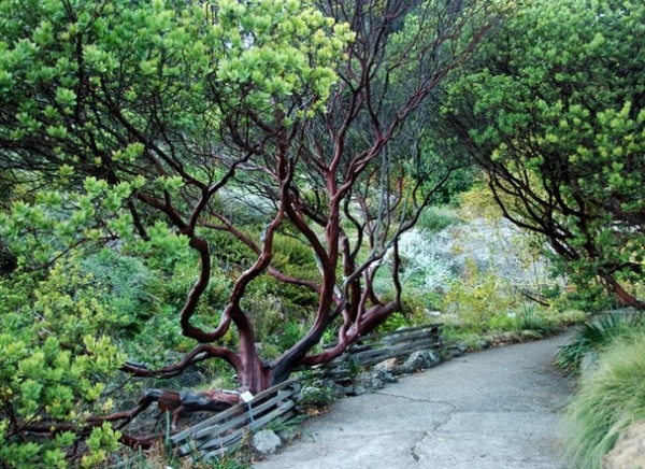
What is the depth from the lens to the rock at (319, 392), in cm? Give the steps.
Opposite edges: (299, 394), (336, 394)
True size across the view ≈ 34.8 cm
Size in the image = 336 - 299 = 37 px
Focal length ≈ 600 px
Depth = focal length · true size / size in the image = 600 · 34.8 / 37 = 564.3 cm
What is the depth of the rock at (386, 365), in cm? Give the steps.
Opposite edges: (373, 368), (397, 363)
True size across the view ≈ 29.9 cm
Size in the image = √((397 - 373)² + (368 - 363)²) = 25 px
Depth = focal length · true size / size in the image = 600 · 29.9 / 25 = 717.6 cm
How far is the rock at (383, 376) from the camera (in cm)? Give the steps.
Opposite edges: (373, 375), (397, 378)
True size across the view ≈ 27.7 cm
Size in the image = √((397 - 373)² + (378 - 375)²) = 24 px
Depth = focal length · true size / size in the image = 600 · 27.7 / 24 = 692.5 cm
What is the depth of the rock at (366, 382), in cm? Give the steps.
Opposite edges: (352, 389), (383, 381)
True size across the view ≈ 34.1 cm
Size in the image = √((383 - 352)² + (389 - 381)²) = 32 px
Depth = focal length · true size / size in the image = 600 · 34.1 / 32 = 639.4 cm
